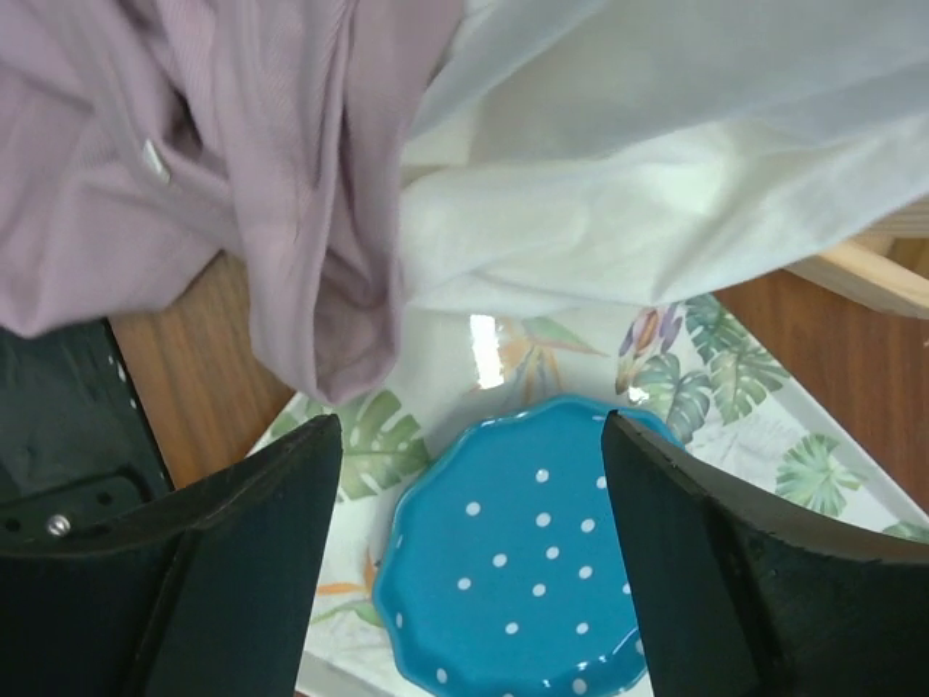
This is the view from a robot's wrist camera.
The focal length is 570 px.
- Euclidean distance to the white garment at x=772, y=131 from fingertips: 16.1 cm
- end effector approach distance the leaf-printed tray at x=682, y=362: 12.8 cm
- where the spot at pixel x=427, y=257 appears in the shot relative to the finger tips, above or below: above
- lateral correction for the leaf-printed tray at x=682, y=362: right
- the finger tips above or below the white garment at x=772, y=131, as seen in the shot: below
